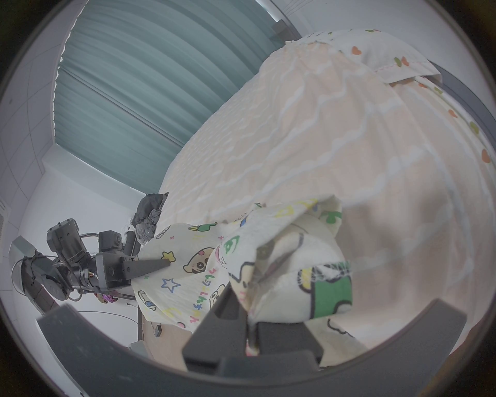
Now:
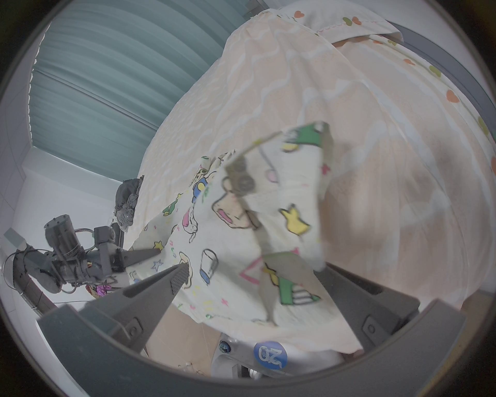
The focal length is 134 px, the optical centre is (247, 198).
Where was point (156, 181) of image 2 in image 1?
[187, 204]
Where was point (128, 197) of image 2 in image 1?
[150, 212]
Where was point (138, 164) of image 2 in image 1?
[160, 177]
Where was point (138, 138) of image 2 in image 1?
[162, 153]
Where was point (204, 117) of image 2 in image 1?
[247, 147]
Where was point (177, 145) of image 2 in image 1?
[213, 171]
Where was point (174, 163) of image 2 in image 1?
[211, 191]
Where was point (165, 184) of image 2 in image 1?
[200, 212]
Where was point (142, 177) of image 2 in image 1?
[166, 193]
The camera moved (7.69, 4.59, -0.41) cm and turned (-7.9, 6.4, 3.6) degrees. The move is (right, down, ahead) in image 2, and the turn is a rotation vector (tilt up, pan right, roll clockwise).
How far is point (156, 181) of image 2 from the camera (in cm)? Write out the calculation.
In image 1: (187, 204)
Lens distortion: too large to triangulate
Depth by eye ≈ 50.2 cm
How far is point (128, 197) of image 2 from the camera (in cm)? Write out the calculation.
In image 1: (150, 212)
Lens distortion: too large to triangulate
Depth by eye ≈ 81.2 cm
